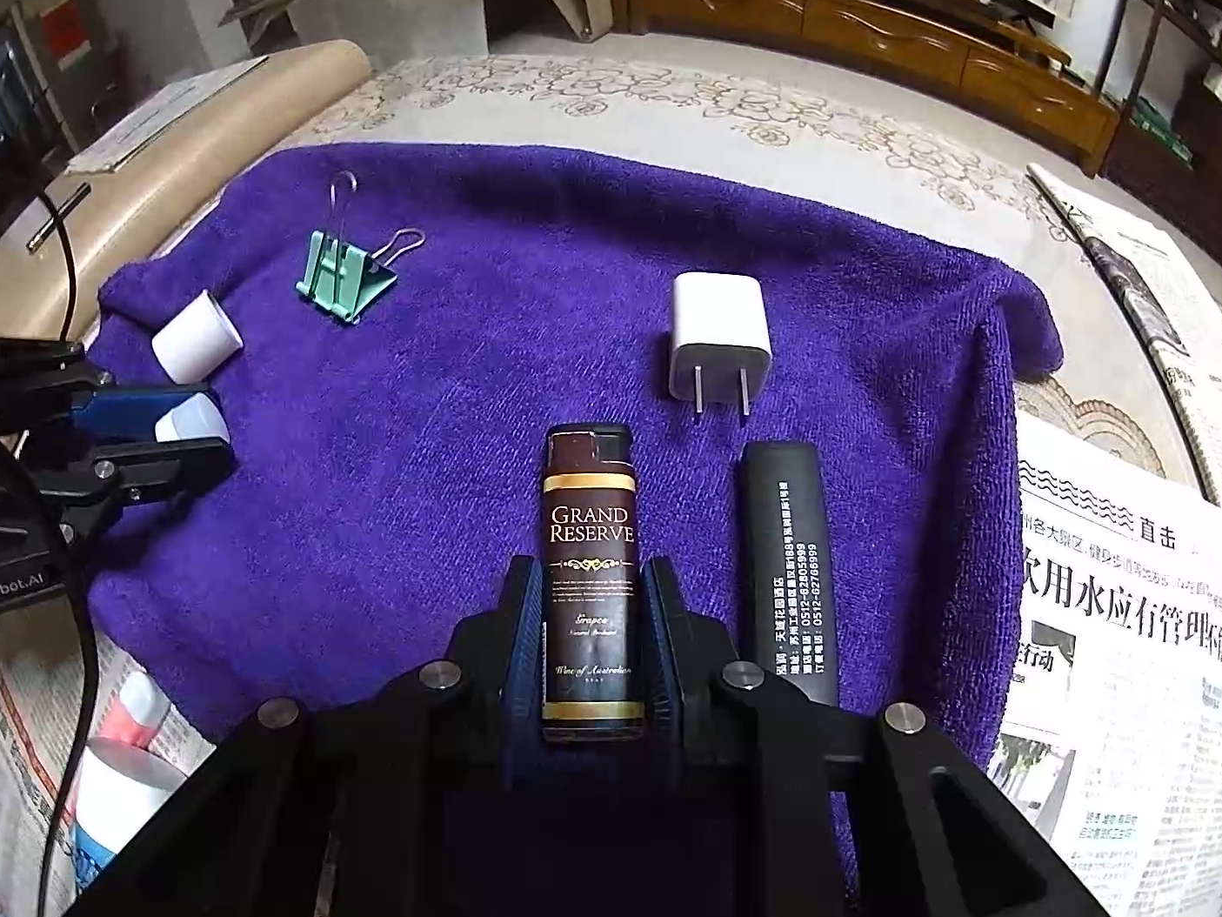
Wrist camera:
[request] The white charger plug at [718, 341] needs to end up where the black bar at [786, 567] is; how far left/right, up/down and forward/back should it go by the camera's axes? In cm, please. Use signs: + is right and up and forward.
[reply] [1.2, -5.5, -1.8]
[request] Would the white charger plug be too wide for fingers opened to 4.7 cm?
[reply] nope
